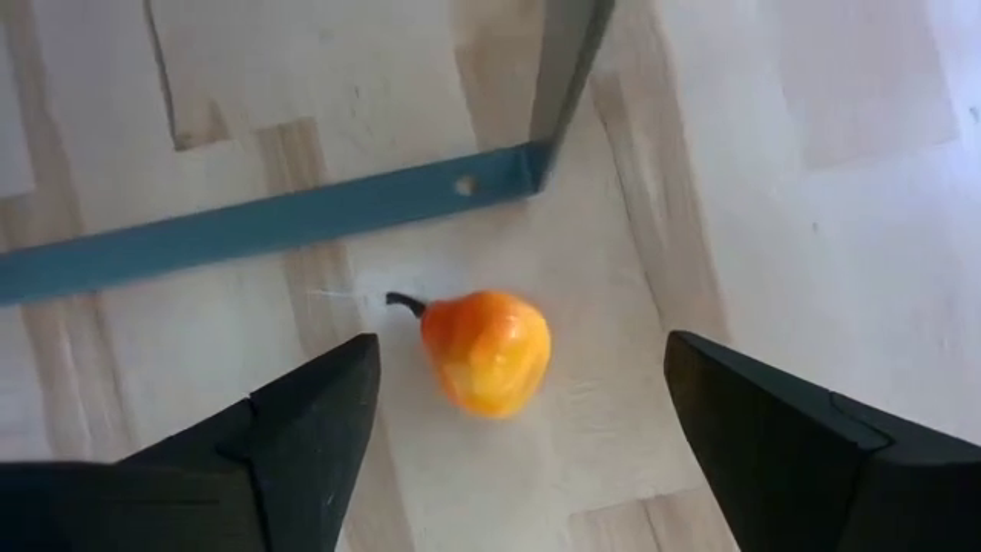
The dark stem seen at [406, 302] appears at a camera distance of 14.3 cm.
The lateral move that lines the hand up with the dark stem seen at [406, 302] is 3.4 cm left.
